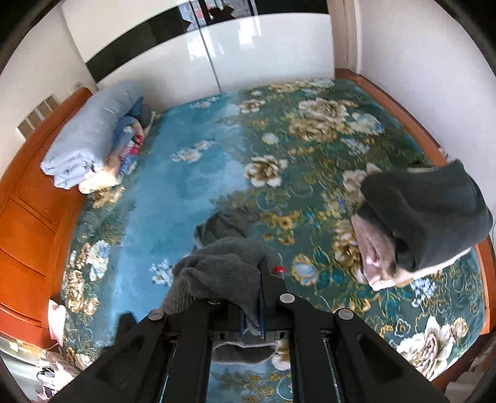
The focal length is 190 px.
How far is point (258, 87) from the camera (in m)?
1.122
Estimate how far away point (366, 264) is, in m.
0.397
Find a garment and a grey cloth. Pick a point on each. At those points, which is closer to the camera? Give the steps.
Garment: at (396, 205), depth ≈ 25.5 cm
Grey cloth: at (236, 221), depth ≈ 60.1 cm
Depths: 25.5 < 60.1
Closer to the camera: garment
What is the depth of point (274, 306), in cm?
8.2
